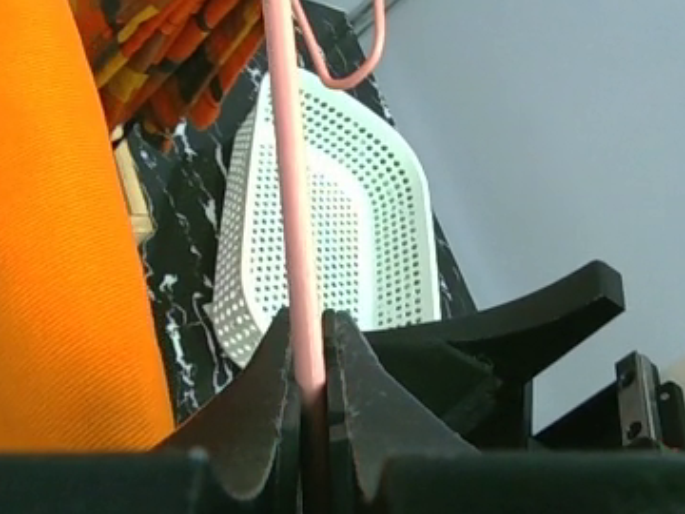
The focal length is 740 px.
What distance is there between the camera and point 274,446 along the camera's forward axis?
0.269ft

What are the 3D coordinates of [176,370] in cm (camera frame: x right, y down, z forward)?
(-14.0, 9.5, 62.3)

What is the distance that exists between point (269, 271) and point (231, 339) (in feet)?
0.390

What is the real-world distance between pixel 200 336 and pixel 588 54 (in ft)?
1.924

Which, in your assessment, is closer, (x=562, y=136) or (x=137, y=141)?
(x=137, y=141)

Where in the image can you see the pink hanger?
[284,52]

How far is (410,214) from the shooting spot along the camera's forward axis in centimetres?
85.1

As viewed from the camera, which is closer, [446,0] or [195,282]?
[195,282]

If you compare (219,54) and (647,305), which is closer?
(219,54)

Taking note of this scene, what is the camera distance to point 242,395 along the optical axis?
3.98 inches

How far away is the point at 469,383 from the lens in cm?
26.0

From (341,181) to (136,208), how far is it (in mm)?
339

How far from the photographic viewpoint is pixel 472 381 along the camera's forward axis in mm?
259

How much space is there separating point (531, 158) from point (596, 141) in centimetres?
8.6

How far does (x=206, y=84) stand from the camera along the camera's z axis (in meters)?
0.428

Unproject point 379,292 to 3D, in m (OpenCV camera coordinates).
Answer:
(0.041, 0.039, 0.828)

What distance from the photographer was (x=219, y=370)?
0.346ft

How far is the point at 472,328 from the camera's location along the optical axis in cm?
25.9
